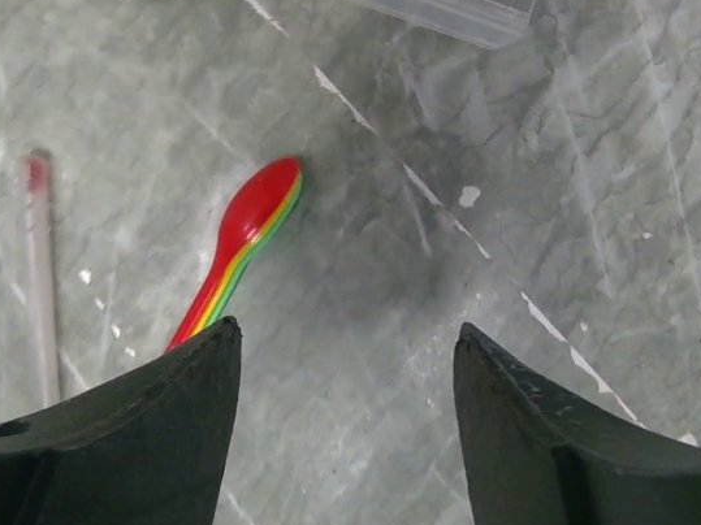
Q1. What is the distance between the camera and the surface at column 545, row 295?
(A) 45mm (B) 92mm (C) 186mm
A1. (C) 186mm

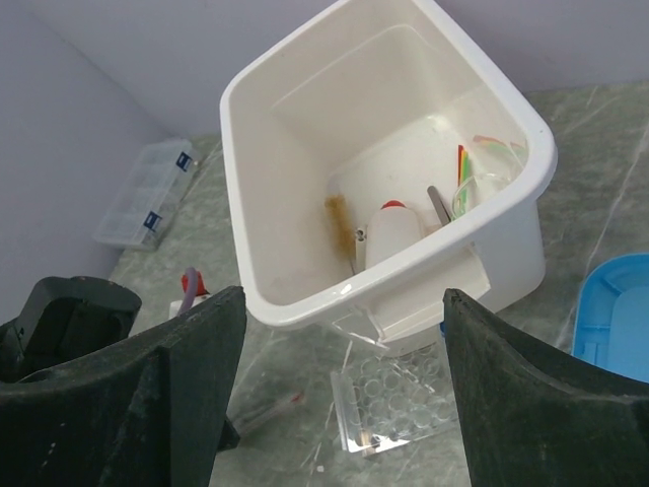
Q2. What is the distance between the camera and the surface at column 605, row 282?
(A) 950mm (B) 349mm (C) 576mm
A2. (B) 349mm

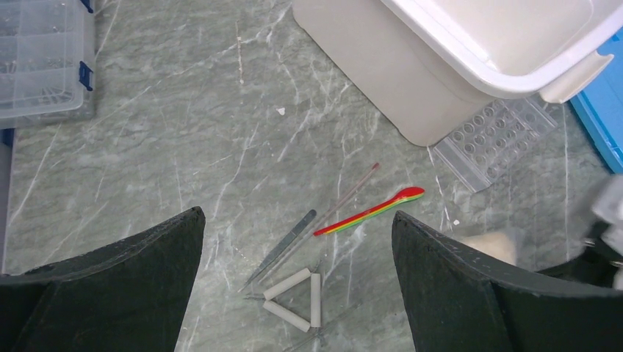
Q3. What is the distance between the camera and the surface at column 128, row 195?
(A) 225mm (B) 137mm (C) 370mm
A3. (C) 370mm

